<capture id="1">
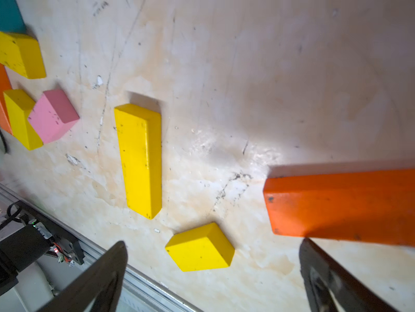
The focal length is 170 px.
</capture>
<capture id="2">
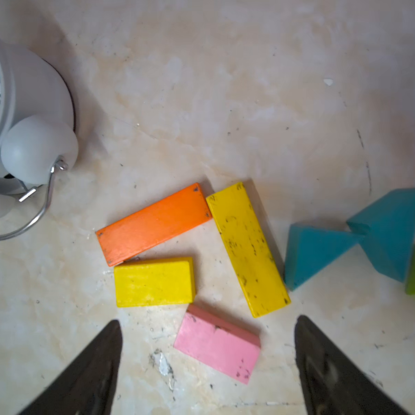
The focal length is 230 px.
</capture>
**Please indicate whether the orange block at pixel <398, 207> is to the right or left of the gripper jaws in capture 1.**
right

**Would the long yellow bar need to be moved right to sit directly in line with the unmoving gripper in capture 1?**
yes

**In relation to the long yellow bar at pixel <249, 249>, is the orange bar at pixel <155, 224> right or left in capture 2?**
left

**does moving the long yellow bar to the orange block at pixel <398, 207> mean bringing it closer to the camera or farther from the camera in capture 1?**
closer

